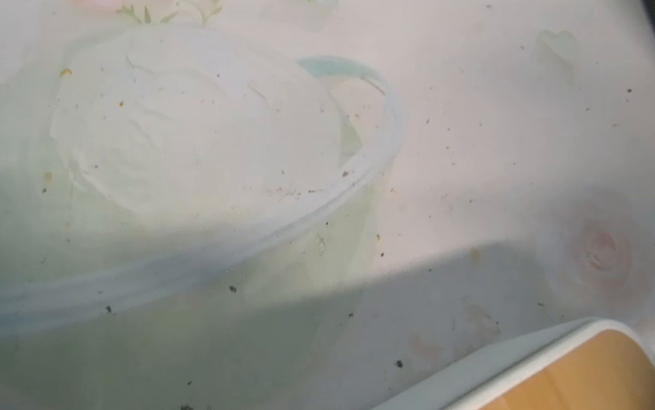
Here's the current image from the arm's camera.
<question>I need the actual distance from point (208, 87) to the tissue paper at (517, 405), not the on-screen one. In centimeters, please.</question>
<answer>Straight line: 19.2 centimeters.</answer>
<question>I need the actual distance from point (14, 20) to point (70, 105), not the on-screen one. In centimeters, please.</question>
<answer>Straight line: 5.6 centimeters.</answer>
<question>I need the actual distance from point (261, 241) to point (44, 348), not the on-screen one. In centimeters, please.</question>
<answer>Straight line: 9.3 centimeters.</answer>
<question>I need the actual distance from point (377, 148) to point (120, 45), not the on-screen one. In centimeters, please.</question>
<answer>Straight line: 14.8 centimeters.</answer>
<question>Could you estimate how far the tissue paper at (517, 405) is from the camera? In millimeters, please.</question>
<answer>Roughly 124 millimeters from the viewpoint.</answer>
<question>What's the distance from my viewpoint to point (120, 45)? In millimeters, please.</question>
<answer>211 millimeters, roughly.</answer>
